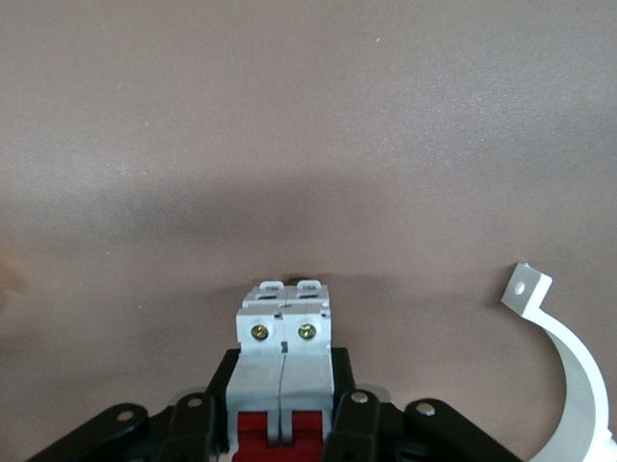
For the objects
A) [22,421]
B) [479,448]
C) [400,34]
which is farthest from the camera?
[22,421]

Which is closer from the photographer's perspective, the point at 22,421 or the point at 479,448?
the point at 479,448

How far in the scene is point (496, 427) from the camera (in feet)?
0.634

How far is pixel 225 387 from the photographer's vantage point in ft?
0.416

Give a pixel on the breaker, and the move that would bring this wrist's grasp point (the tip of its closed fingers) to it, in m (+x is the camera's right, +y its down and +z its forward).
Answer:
(285, 337), offset (0.001, -0.020, -0.021)

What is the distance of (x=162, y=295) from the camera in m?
0.193

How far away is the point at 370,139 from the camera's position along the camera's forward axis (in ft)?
0.567

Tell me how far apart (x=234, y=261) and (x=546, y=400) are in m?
0.174

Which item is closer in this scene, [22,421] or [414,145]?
[414,145]

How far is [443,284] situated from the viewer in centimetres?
18.2

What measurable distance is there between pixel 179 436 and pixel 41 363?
162mm

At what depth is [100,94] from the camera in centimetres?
17.7

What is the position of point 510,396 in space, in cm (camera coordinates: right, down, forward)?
(10.2, 8.4, 19.0)

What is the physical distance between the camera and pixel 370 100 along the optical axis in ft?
0.557

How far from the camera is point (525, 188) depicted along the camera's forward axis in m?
0.172

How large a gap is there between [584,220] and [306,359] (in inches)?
5.68

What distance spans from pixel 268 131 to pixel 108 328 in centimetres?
13.5

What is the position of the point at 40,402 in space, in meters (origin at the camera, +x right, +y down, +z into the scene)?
(-0.153, 0.096, 0.209)
